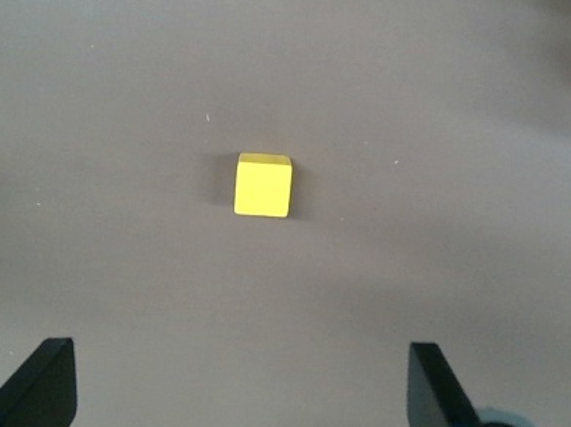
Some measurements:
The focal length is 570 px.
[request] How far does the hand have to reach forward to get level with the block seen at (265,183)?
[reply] approx. 362 millimeters
